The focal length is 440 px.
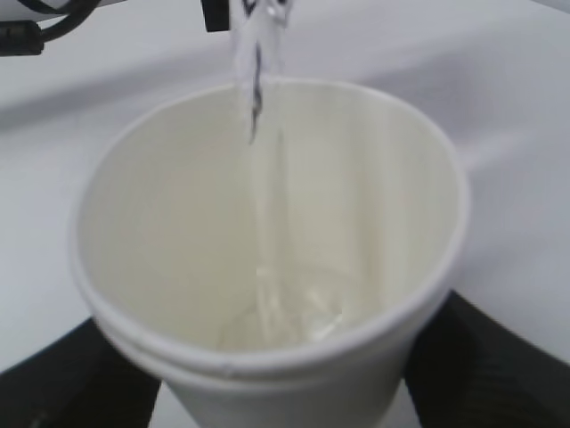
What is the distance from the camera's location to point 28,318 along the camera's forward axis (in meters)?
0.21

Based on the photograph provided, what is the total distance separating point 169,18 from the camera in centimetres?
56.6

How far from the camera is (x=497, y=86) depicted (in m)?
0.33

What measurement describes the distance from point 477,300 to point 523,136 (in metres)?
0.14

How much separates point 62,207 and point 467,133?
0.27 m

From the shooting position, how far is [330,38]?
44.8 cm

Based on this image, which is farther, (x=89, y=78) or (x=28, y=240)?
(x=89, y=78)

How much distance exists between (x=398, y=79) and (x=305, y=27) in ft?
0.55

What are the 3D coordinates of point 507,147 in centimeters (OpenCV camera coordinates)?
(13.6, -3.1, 27.3)

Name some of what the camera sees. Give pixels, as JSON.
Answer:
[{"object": "cup", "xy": [267, 259]}, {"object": "water", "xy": [264, 135]}]

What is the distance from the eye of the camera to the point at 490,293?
0.19m

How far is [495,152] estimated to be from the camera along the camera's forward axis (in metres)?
0.27

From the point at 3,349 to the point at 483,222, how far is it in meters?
0.24

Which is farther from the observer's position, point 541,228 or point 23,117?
point 23,117

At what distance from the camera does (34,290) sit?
0.23 meters

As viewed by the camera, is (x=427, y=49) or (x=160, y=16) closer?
(x=427, y=49)

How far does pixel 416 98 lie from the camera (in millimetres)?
334

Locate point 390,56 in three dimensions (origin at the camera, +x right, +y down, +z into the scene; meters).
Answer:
(0.093, -0.127, 0.396)
